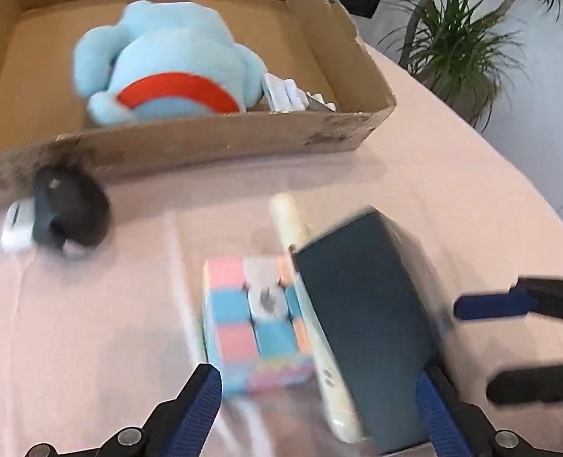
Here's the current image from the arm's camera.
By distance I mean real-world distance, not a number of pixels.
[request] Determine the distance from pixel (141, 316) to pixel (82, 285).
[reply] 5.1cm.
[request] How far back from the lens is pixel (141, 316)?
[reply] 19.9cm.
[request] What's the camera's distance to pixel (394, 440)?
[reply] 11.7cm.
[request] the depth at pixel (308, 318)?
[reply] 15.2cm.
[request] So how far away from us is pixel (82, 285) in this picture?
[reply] 20.1cm.
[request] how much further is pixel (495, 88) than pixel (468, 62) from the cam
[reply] 24.6cm.
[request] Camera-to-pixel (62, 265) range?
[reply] 20.7cm.
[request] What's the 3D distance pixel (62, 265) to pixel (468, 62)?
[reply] 156.5cm.
